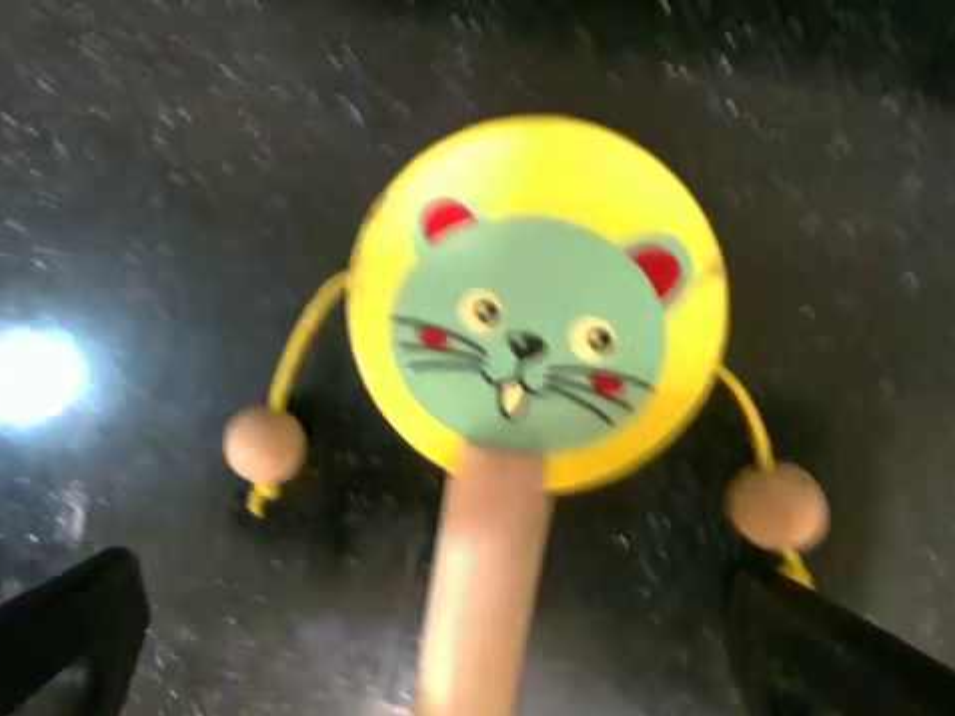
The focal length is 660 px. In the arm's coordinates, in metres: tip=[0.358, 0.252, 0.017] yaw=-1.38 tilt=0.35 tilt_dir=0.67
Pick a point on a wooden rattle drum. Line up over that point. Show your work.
Wooden rattle drum: at (533, 281)
Where the gripper would land: (445, 567)
Gap right in the picture ≈ 0.011 m
Gap up in the picture ≈ 0.044 m
Picture right, in the arm's axes = (cos(yaw), sin(yaw)) = (cos(-1.38), sin(-1.38)) = (0.190, -0.982)
Picture up, in the arm's axes = (-sin(yaw), cos(yaw)) = (0.982, 0.190)
Move = gap right × picture right + gap up × picture up = 0.011 × (0.190, -0.982) + 0.044 × (0.982, 0.190) = (0.045, -0.002) m
Target = tip + move = (0.358, 0.252) + (0.045, -0.002) = (0.403, 0.250) m
Distance to move = √(0.045² + (-0.002)²) = 0.045 m
Lined up to begin with (within 0.02 m)? 0.045 ≥ 0.02, so no
